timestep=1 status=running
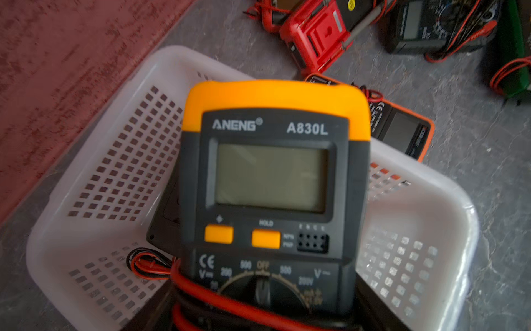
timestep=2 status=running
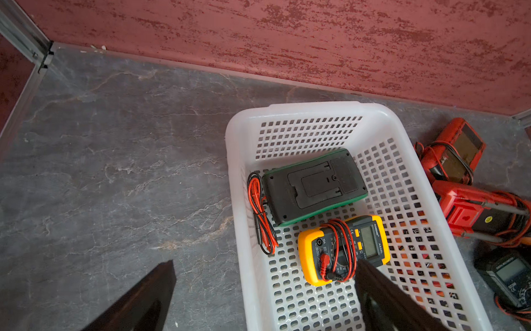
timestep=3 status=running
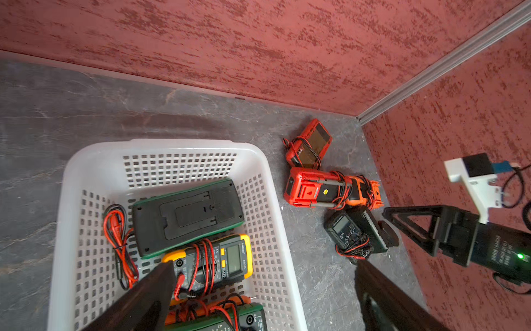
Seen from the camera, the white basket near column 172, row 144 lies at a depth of 264 millimetres.
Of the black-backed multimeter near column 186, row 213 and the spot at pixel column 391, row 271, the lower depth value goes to the black-backed multimeter near column 186, row 213.
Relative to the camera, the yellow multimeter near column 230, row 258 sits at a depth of 308 millimetres.
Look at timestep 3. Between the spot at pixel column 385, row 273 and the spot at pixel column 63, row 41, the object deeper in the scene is the spot at pixel column 385, row 273.
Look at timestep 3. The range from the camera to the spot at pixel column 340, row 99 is 654 millimetres.
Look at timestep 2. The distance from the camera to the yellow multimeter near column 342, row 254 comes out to 251 millimetres.
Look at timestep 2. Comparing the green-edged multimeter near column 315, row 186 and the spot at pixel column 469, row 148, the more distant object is the spot at pixel column 469, row 148.
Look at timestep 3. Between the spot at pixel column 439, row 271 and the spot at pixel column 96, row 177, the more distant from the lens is the spot at pixel column 439, row 271.
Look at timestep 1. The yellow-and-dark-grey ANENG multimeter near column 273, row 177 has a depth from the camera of 66 millimetres.
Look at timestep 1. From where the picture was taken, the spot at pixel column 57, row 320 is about 269 millimetres away.
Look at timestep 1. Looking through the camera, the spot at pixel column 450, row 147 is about 262 millimetres away.
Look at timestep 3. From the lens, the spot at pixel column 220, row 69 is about 432 millimetres away.
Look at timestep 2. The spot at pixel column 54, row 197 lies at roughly 250 millimetres from the camera.
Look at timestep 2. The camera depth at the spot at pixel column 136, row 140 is 296 millimetres.
